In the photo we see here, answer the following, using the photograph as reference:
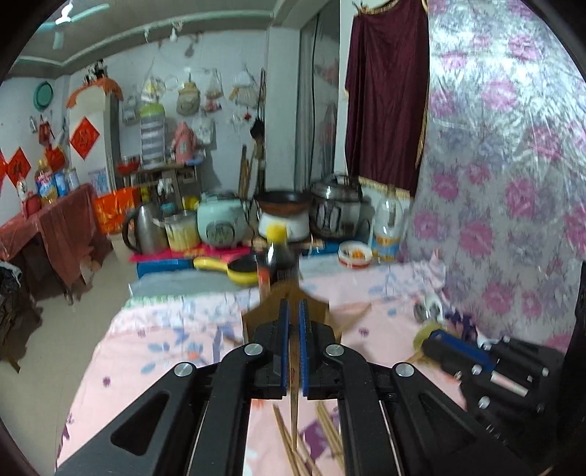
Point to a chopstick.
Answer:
(294, 403)

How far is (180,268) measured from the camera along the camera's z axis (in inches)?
32.96

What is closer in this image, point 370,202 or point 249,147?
point 370,202

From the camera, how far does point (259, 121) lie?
198.6 centimetres

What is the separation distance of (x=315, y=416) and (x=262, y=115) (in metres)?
2.357

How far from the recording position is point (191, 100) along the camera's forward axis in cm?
169.6

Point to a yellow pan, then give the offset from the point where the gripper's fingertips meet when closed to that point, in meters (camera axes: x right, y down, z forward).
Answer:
(234, 271), offset (-0.187, 0.034, 0.564)

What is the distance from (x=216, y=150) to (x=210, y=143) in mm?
95

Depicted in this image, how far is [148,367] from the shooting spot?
0.356 meters

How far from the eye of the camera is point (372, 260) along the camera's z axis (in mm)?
762

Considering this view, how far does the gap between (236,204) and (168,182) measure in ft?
4.085

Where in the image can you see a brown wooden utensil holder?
[289,311]

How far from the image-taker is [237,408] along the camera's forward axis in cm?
5.1

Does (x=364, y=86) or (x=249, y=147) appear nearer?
(x=364, y=86)

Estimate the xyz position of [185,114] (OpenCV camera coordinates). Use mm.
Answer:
(-1083, -1341, 1752)

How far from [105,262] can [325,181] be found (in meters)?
2.069

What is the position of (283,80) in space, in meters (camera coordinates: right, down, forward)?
(-0.102, -1.628, 1.722)

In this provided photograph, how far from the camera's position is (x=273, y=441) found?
0.253 metres

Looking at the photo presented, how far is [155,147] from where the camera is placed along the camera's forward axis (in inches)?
62.41

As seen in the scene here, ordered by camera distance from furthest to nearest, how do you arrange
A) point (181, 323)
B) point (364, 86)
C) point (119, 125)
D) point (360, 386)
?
point (119, 125)
point (364, 86)
point (181, 323)
point (360, 386)
